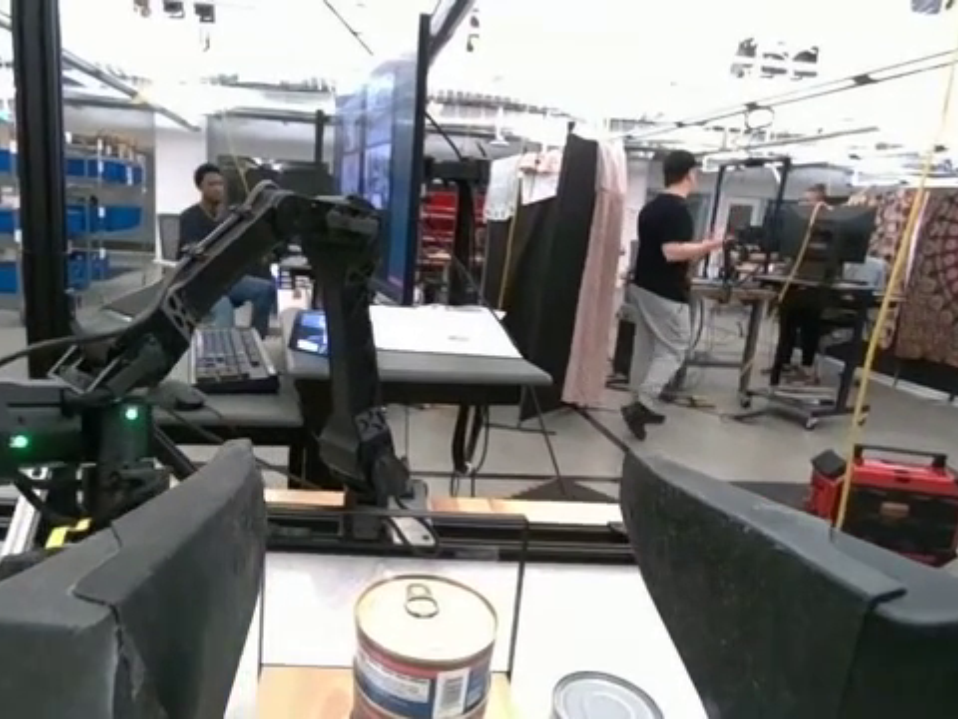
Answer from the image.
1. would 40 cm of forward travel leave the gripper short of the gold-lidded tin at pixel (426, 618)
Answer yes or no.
No
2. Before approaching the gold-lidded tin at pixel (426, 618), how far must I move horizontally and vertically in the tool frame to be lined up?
Right: 1.0 cm; down: 22.1 cm
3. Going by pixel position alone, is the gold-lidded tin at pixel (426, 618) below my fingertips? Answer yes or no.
Yes
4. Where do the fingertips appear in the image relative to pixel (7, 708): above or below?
Above
